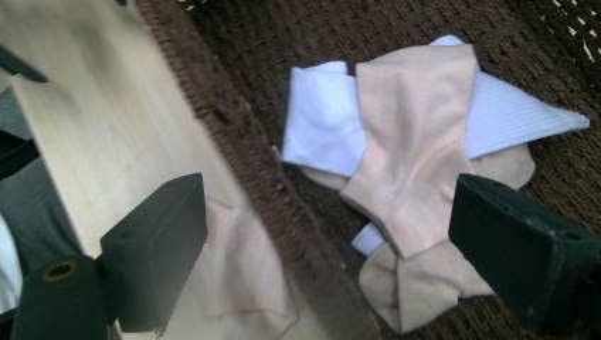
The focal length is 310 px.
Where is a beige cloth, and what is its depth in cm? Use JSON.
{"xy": [416, 81], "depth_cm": 21.4}
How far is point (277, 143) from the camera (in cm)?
25.5
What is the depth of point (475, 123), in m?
0.211
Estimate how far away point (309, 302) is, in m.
0.242
